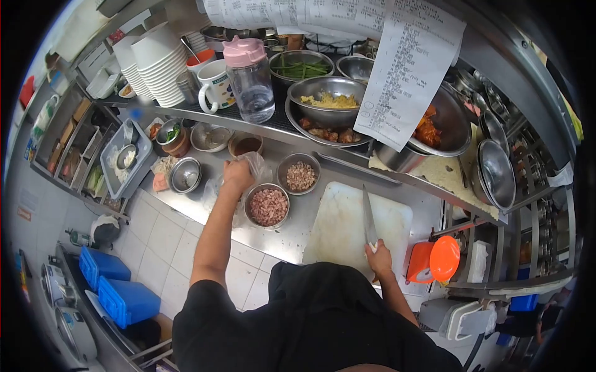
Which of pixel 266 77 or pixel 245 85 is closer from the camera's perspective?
pixel 266 77

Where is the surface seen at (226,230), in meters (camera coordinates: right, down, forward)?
(-0.182, 0.109, 0.464)

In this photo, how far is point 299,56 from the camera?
41.3 centimetres

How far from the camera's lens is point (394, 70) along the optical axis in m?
0.157

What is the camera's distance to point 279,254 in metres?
0.683

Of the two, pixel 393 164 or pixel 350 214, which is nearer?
pixel 393 164

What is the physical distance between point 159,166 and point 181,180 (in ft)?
0.627

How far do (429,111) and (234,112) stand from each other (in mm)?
402

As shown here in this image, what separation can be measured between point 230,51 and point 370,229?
684 mm

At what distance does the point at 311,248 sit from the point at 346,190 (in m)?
0.263

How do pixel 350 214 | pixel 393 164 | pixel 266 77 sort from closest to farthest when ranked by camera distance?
pixel 266 77 → pixel 393 164 → pixel 350 214

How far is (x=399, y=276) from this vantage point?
62.7 centimetres

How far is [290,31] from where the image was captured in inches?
6.72

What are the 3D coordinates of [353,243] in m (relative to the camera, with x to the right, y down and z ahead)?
(0.207, 0.204, 0.659)

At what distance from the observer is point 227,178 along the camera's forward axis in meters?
0.538

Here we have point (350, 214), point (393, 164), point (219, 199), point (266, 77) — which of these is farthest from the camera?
point (350, 214)

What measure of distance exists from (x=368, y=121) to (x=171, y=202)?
92.2cm

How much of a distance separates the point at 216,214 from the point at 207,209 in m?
0.219

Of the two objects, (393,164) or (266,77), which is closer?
(266,77)

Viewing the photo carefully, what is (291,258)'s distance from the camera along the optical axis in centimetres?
67.6

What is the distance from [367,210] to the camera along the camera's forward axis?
0.684m

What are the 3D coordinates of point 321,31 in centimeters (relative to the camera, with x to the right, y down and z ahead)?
(2.8, -17.6, 16.0)

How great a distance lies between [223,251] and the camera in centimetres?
44.2
